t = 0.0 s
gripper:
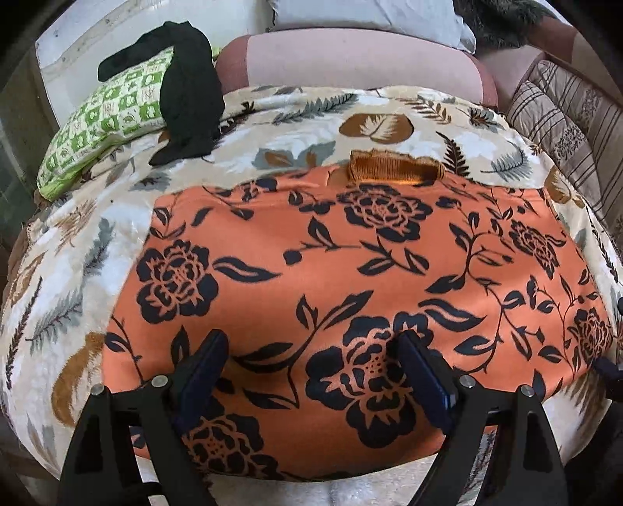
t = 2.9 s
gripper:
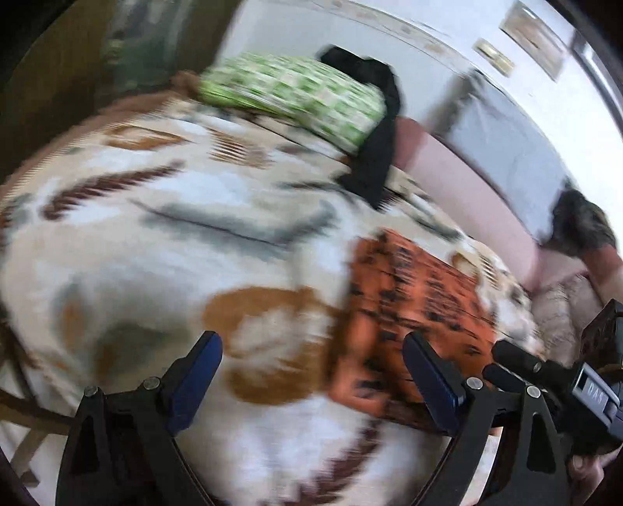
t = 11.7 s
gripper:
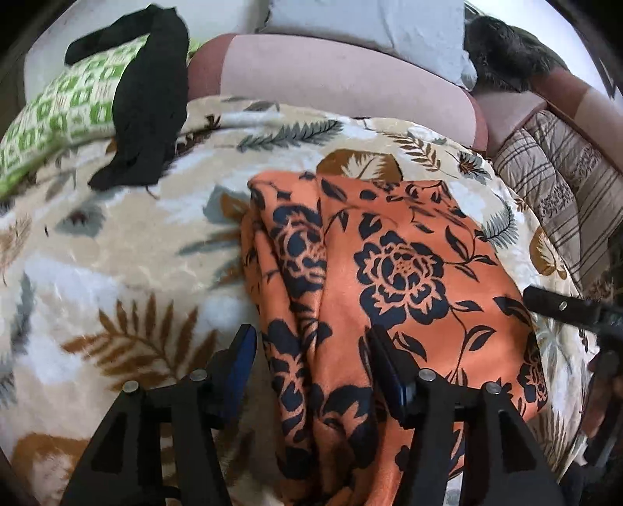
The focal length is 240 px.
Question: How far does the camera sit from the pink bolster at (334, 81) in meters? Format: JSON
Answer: {"value_m": 0.372}

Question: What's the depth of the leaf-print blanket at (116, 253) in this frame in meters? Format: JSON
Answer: {"value_m": 0.168}

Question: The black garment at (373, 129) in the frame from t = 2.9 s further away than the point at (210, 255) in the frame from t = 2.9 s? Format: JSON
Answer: {"value": true}

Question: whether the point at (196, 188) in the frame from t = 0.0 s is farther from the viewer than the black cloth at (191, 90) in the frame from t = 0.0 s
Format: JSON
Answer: {"value": false}

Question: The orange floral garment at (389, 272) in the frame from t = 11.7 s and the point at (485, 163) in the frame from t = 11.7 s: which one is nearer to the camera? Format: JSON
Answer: {"value": "orange floral garment at (389, 272) in the frame from t = 11.7 s"}

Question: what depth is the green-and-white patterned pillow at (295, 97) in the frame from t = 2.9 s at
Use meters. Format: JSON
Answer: {"value_m": 0.428}

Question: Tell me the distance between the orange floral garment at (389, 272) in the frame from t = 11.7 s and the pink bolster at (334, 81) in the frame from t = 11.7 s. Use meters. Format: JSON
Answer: {"value_m": 0.443}

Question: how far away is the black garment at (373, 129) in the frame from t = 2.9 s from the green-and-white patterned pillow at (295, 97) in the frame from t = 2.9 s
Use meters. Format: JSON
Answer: {"value_m": 0.190}

